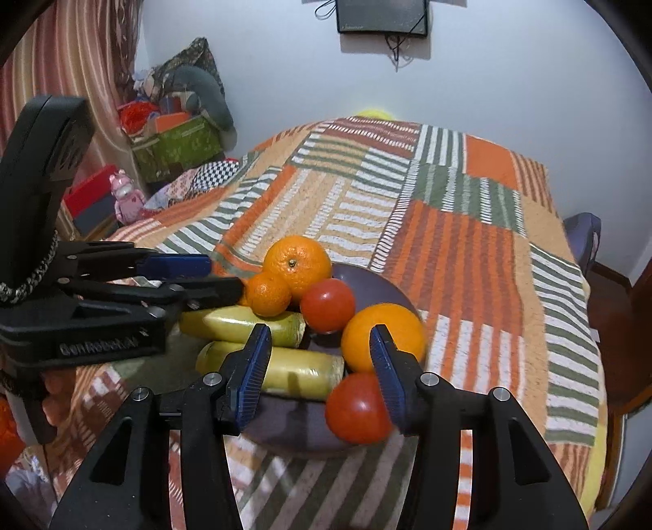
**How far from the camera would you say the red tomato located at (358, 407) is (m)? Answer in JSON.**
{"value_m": 0.129}

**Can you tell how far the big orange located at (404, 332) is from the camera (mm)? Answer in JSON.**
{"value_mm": 167}

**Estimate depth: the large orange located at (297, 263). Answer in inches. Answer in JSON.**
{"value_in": 8.8}

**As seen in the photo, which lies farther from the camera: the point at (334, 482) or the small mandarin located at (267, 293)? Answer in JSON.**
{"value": "small mandarin located at (267, 293)"}

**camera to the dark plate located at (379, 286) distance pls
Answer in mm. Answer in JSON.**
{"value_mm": 242}

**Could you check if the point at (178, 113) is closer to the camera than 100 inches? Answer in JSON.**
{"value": true}

